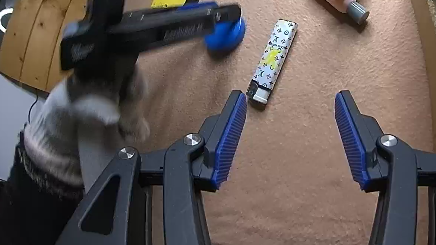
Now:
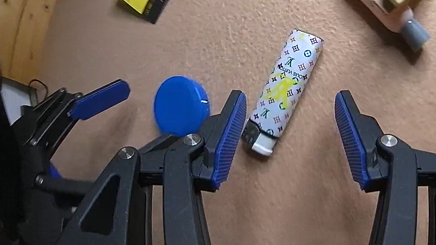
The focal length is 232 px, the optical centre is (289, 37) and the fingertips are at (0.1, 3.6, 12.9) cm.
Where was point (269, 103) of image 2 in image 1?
[263, 66]
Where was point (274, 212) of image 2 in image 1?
[270, 151]
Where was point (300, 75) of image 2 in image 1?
[282, 46]
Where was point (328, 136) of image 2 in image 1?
[305, 87]
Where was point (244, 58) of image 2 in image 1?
[248, 43]
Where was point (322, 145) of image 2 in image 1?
[302, 94]
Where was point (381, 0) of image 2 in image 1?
out of view
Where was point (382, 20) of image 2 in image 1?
[335, 6]
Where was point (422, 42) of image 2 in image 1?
[363, 16]
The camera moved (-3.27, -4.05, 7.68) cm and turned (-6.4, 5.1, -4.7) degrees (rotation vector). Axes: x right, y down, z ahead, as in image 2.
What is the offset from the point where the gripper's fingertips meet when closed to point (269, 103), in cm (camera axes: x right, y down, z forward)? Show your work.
Match in image 1: (263, 66)
Lens distortion: small
Without the rotation = (263, 66) rotated by (6.4, -5.1, 4.7) degrees = (241, 37)
Parallax in y = 37 - 103 = -66 px
Pixels from centre = 37 - 37 = 0 px
Depth = (focal length * move down - pixels from centre * move ahead) / parallax = (232 * (-4.05) - 0 * 7.68) / (-66) = (-939.6 - 0) / (-66) = -939.6 / (-66) = 14.2 cm
Right of the camera: about -1.3 cm
Down from the camera: about 4.2 cm
From the fingertips = (right, down, depth) - fingertips = (-1.3, 4.2, 14.2) - (0.1, 3.6, 12.9) = (-1.4, 0.6, 1.3) cm
Between the fingers? maybe
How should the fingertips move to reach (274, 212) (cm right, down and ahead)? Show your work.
Match in image 1: (270, 151)
Lens distortion: too large to triangulate
Depth: about 12.6 cm
Right of the camera: about -1.0 cm
Down from the camera: about 12.2 cm
From the fingertips = (right, down, depth) - fingertips = (-1.0, 12.2, 12.6) - (0.1, 3.6, 12.9) = (-1.1, 8.6, -0.3) cm
Between the fingers? no
